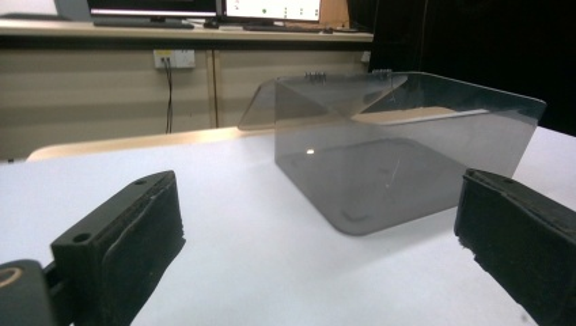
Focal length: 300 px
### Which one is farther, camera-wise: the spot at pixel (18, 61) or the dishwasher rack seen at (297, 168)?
Not in this picture

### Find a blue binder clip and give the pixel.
No blue binder clip in this image

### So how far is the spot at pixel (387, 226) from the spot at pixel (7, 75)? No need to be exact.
1.45 m

